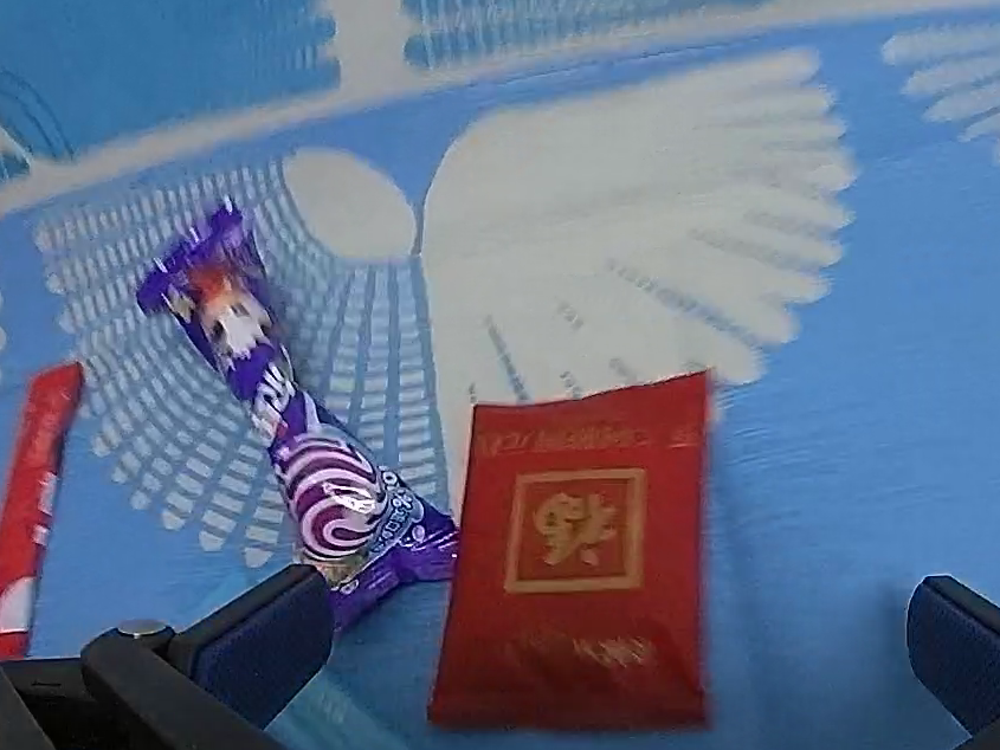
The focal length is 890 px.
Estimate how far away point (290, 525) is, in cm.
19.8
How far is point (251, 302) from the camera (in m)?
0.203
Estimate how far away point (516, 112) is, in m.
0.265
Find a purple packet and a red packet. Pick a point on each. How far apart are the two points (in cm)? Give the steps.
Purple packet: at (369, 535), depth ≈ 18.1 cm
Red packet: at (573, 620), depth ≈ 16.8 cm
Gap across the image ≈ 4.6 cm
Depth gap = 18.1 - 16.8 = 1.3 cm
Distance = sqrt(gap across the image^2 + depth gap^2) = sqrt(4.6^2 + 1.3^2) = 4.8 cm
